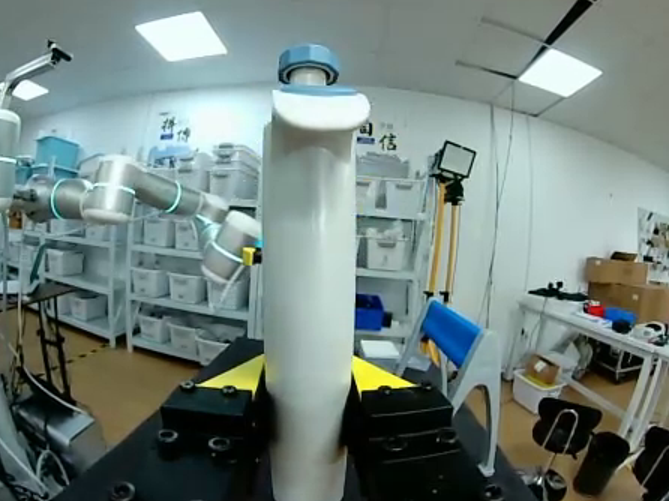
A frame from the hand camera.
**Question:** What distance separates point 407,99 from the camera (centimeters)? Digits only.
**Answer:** 270.6

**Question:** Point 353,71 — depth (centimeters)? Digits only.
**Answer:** 246.3

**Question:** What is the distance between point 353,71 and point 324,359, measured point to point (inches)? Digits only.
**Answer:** 113.3

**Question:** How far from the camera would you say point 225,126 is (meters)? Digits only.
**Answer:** 2.742

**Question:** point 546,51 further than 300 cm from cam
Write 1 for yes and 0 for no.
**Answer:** 0

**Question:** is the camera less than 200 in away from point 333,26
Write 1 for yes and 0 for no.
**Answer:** 1

